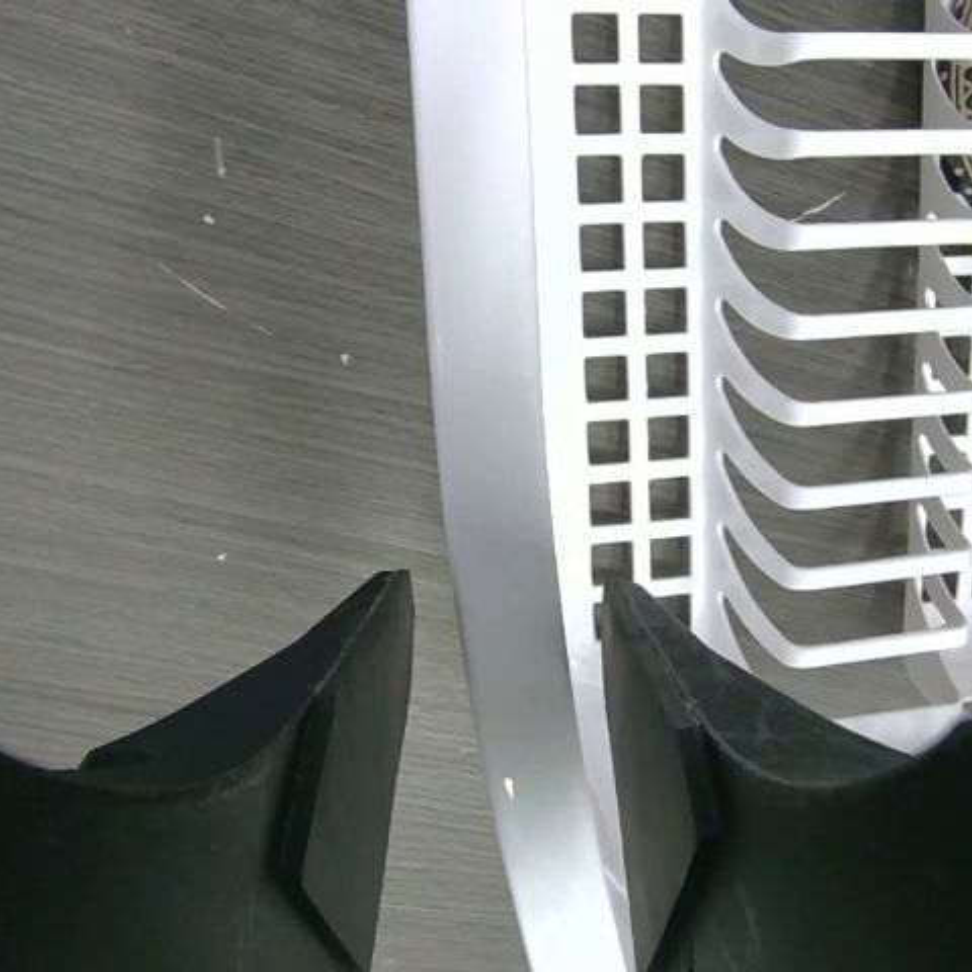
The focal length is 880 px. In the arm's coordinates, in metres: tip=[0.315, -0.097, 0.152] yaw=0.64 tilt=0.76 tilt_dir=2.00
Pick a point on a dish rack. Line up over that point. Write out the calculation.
Dish rack: pixel (580, 193)
Spot straight below the gripper: (499, 595)
Gap right in the image: about 0.047 m
Gap up in the image: about 0.091 m
Image right, in the arm's axes = (cos(yaw), sin(yaw)) = (cos(0.64), sin(0.64)) = (0.802, 0.597)
Image up, in the arm's axes = (-sin(yaw), cos(yaw)) = (-0.597, 0.802)
Move = gap right * image right + gap up * image up = 0.047 * (0.802, 0.597) + 0.091 * (-0.597, 0.802) = (-0.017, 0.101) m
New position = tip + move = (0.315, -0.097) + (-0.017, 0.101) = (0.298, 0.004) m
Length of the move = sqrt((-0.017)^2 + 0.101^2) = 0.102 m
Lined up before moving (within 0.02 m)? 0.102 >= 0.02, so no
